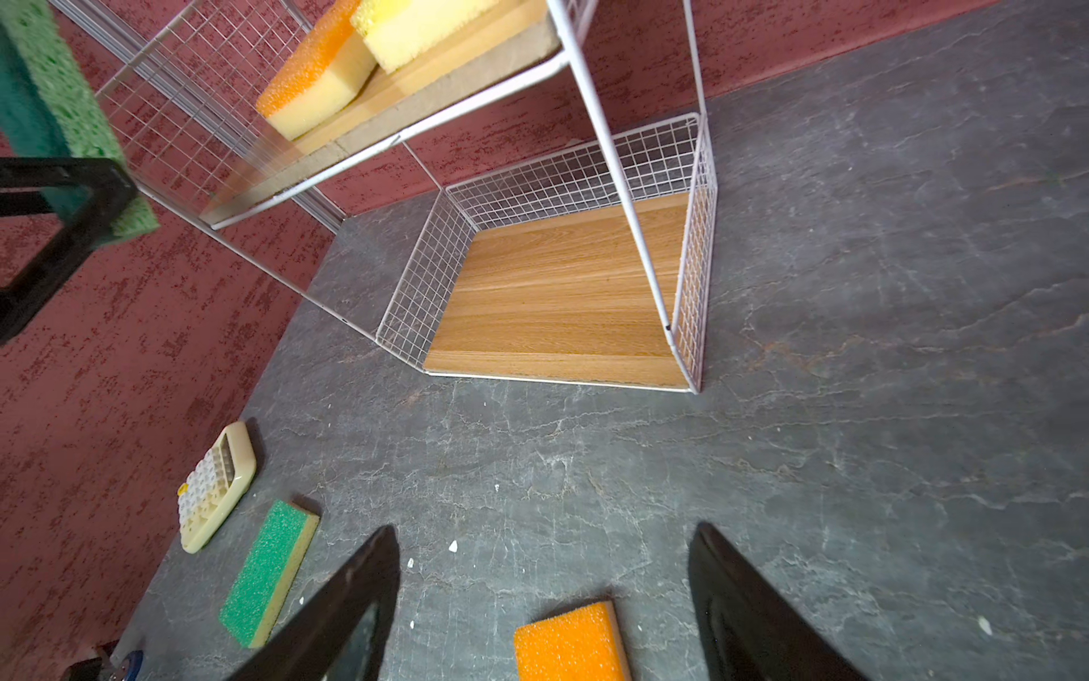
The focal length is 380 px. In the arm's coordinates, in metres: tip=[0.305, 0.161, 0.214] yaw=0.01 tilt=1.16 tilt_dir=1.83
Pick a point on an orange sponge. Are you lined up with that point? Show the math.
Orange sponge: pixel (565, 648)
Spot straight below the gripper: (694, 591)
Gap right in the image ≈ -0.080 m
Gap up in the image ≈ -0.026 m
Image right, in the arm's axes = (cos(yaw), sin(yaw)) = (cos(0.01), sin(0.01)) = (1.000, 0.010)
Image up, in the arm's axes = (-sin(yaw), cos(yaw)) = (-0.010, 1.000)
Move = gap right · image right + gap up · image up = -0.080 · (1.000, 0.010) + (-0.026) · (-0.010, 1.000) = (-0.080, -0.027) m
Target = tip + move = (0.305, 0.161) + (-0.080, -0.027) = (0.225, 0.134) m
Length of the move = √((-0.080)² + (-0.027)²) = 0.084 m
Lined up (within 0.02 m)? 0.084 ≥ 0.02, so no
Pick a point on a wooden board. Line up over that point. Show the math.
Wooden board: pixel (550, 310)
Spot straight below the gripper: (694, 591)
Gap right in the image ≈ -0.081 m
Gap up in the image ≈ 0.225 m
Image right, in the arm's axes = (cos(yaw), sin(yaw)) = (cos(0.01), sin(0.01)) = (1.000, 0.010)
Image up, in the arm's axes = (-sin(yaw), cos(yaw)) = (-0.010, 1.000)
Move = gap right · image right + gap up · image up = -0.081 · (1.000, 0.010) + 0.225 · (-0.010, 1.000) = (-0.083, 0.224) m
Target = tip + move = (0.305, 0.161) + (-0.083, 0.224) = (0.222, 0.385) m
Length of the move = √((-0.083)² + 0.224²) = 0.239 m
Already lined up (within 0.02 m)? 0.239 ≥ 0.02, so no
